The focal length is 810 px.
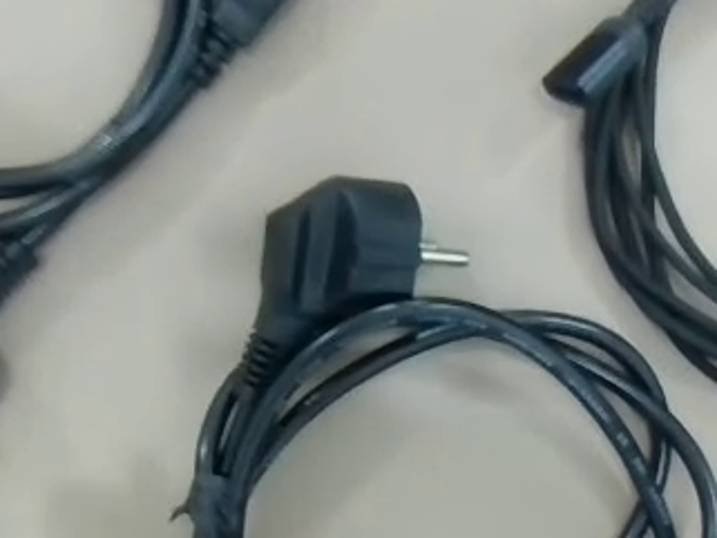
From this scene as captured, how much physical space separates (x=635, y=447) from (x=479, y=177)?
0.093m

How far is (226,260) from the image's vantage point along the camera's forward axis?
23.6cm

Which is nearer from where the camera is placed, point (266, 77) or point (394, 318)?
point (394, 318)

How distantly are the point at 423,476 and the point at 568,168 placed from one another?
104 millimetres

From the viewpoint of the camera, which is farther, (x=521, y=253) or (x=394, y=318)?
(x=521, y=253)

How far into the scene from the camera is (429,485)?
0.766 feet

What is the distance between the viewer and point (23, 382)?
22.9 cm

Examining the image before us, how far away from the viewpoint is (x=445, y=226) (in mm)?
242

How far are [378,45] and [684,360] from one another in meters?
0.137

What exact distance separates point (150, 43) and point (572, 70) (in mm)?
127

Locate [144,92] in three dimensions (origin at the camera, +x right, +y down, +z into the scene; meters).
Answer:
(-0.061, -0.051, 0.223)

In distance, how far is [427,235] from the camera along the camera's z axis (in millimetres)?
241

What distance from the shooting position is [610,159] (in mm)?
240

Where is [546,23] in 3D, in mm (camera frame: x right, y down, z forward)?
(59, -80, 251)

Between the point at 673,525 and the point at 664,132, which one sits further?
the point at 664,132

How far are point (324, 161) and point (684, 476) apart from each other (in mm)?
149

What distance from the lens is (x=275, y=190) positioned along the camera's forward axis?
0.239 meters

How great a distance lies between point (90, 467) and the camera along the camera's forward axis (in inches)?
8.95

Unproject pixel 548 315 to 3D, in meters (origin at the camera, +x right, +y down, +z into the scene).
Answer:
(0.055, 0.013, 0.233)

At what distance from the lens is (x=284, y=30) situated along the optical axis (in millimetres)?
245

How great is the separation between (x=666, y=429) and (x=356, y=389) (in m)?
0.094
